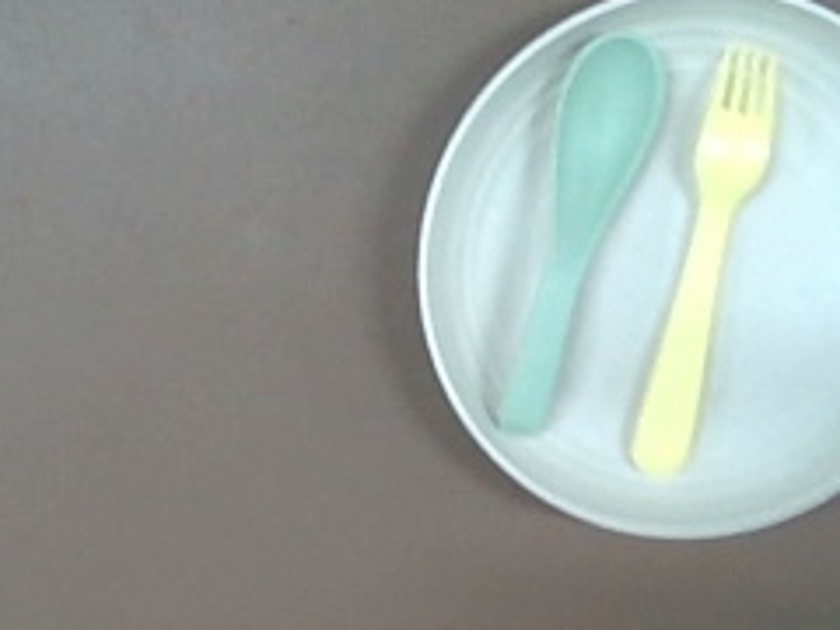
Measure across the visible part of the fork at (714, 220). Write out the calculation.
Real size ≈ 15.9 cm
Edge pixels: (650, 470), (759, 50)
Size in pixels = sqrt((759 - 650)^2 + (470 - 50)^2) = 434 px
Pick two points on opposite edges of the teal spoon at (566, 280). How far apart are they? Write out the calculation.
Real size ≈ 14.7 cm
Edge pixels: (528, 433), (627, 39)
Size in pixels = sqrt((627 - 528)^2 + (433 - 39)^2) = 406 px
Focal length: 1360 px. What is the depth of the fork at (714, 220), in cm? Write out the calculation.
Depth = focal length * real size / size in pixels = 1360 * 15.9 / 434 = 49.8 cm
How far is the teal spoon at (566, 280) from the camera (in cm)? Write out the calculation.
Depth = focal length * real size / size in pixels = 1360 * 14.7 / 406 = 49.2 cm
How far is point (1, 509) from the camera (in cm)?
55.3
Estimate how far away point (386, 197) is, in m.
0.52
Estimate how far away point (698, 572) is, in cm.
54.7
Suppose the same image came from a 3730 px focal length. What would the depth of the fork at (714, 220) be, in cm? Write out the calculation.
Depth = focal length * real size / size in pixels = 3730 * 15.9 / 434 = 136.7 cm
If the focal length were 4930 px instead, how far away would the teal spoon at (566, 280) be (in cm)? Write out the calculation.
Depth = focal length * real size / size in pixels = 4930 * 14.7 / 406 = 178.5 cm
